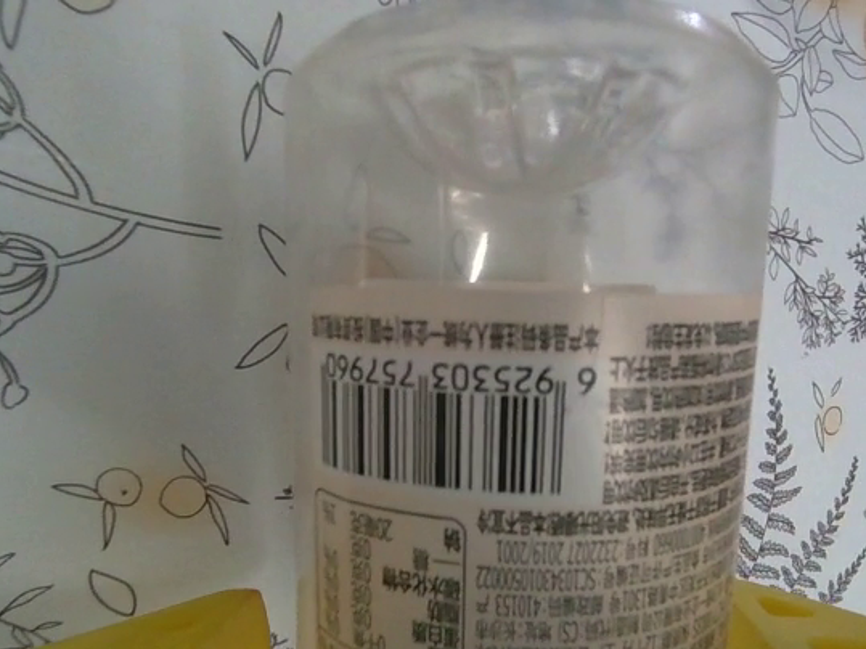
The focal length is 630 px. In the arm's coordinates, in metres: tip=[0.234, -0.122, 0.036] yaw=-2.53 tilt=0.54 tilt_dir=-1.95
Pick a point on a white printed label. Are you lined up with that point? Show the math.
White printed label: at (527, 450)
Where the gripper would land: (480, 615)
Error right in the picture ≈ -0.008 m (measured in the arm's xy plane; from this camera angle, the point appears right of the landing spot)
Error up in the picture ≈ 0.034 m
Picture right, in the arm's axes = (cos(yaw), sin(yaw)) = (cos(-2.53), sin(-2.53)) = (-0.819, -0.574)
Picture up, in the arm's axes = (-sin(yaw), cos(yaw)) = (0.574, -0.819)
Move = error right × picture right + error up × picture up = -0.008 × (-0.819, -0.574) + 0.034 × (0.574, -0.819) = (0.026, -0.023) m
Target = tip + move = (0.234, -0.122) + (0.026, -0.023) = (0.260, -0.145) m
Distance to move = √(0.026² + (-0.023)²) = 0.035 m
Lined up (within 0.02 m)? 0.035 ≥ 0.02, so no
